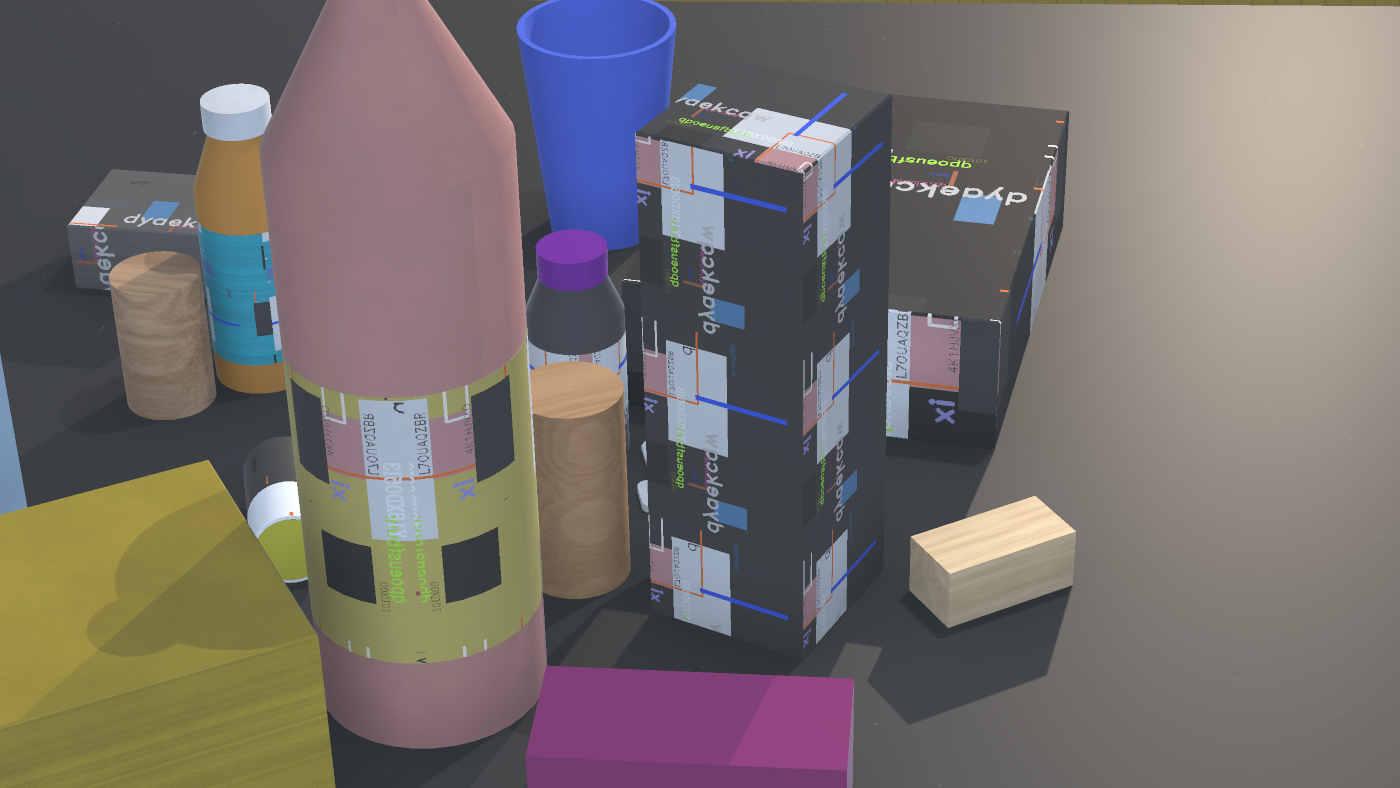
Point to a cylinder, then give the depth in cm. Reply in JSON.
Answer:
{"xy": [163, 335], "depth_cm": 122.5}

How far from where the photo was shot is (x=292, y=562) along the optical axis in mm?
1134

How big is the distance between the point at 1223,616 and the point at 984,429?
0.151 meters

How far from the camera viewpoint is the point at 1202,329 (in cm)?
129.8

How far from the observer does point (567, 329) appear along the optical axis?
3.835 feet

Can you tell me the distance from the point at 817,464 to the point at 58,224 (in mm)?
523

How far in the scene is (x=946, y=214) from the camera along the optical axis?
126.2 cm

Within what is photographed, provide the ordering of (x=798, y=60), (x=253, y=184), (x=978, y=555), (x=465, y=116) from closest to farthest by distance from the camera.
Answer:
(x=465, y=116)
(x=978, y=555)
(x=253, y=184)
(x=798, y=60)

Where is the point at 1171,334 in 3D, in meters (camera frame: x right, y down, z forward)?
(0.218, -0.028, 1.294)

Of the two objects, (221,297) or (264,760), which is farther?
(221,297)

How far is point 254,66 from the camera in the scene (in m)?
1.562

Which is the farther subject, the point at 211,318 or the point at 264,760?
the point at 211,318

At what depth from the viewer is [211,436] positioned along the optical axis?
1236mm

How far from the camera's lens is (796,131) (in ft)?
3.289

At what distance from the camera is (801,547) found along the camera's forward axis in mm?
1061

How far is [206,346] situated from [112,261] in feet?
0.391

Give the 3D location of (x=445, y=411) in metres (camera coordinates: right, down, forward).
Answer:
(-0.089, 0.006, 0.973)

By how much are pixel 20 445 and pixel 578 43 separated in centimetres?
34.2
